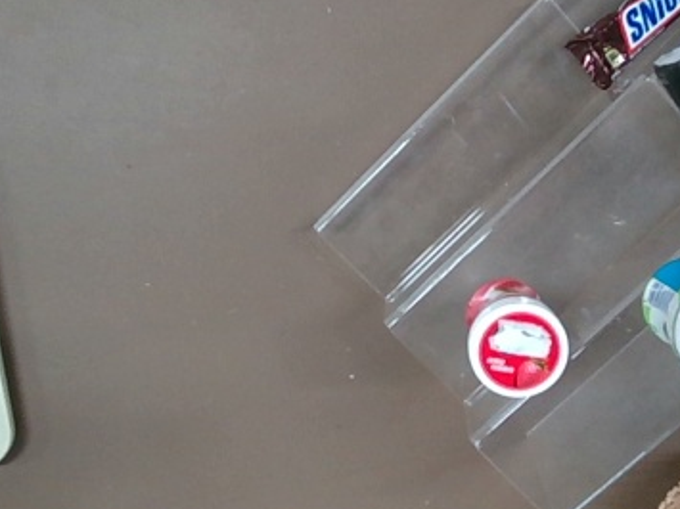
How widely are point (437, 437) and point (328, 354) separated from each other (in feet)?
0.362

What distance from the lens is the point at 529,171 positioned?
547 mm

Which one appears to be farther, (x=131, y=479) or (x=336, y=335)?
(x=131, y=479)

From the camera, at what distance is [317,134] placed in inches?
22.17

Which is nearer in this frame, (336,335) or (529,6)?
(529,6)

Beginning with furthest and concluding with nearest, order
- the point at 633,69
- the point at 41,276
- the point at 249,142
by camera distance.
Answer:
the point at 41,276 > the point at 249,142 > the point at 633,69

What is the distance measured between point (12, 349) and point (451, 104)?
0.398 meters

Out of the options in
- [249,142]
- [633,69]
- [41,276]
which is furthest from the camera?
[41,276]

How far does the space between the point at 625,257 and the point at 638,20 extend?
173 millimetres

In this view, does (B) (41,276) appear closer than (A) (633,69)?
No

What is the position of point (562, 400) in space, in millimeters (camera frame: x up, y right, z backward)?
(-88, 133, -428)

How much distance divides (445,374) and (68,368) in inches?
12.02

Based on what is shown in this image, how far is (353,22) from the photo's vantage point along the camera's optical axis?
548mm

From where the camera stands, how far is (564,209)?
546mm

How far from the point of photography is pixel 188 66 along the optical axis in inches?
22.37

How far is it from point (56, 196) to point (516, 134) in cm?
35.4

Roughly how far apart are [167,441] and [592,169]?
401 mm

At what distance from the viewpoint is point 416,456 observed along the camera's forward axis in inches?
23.19

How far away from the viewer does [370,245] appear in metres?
0.570

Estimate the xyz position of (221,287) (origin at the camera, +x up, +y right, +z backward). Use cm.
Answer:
(-2.7, -9.1, -59.0)

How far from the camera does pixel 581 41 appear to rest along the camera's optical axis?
0.492 meters

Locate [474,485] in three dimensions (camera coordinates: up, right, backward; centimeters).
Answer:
(-18.9, 11.0, -58.6)

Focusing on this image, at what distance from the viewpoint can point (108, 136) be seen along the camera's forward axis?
584 mm
